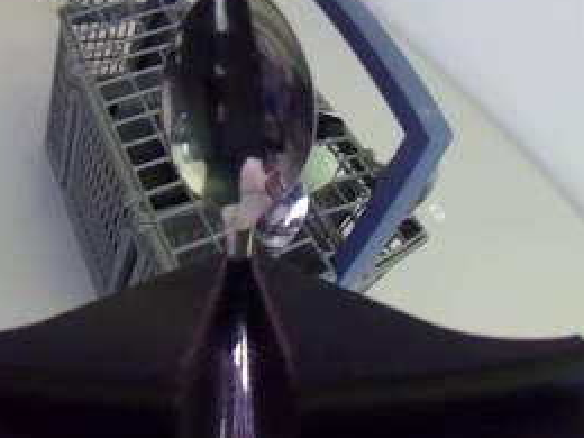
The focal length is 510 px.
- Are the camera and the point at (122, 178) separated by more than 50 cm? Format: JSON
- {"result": false}
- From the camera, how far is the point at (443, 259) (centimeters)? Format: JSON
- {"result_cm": 46.4}
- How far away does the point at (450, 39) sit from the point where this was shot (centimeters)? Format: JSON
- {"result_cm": 71.1}
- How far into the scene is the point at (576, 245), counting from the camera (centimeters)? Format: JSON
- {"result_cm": 58.7}
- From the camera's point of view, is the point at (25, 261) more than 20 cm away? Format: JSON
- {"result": true}
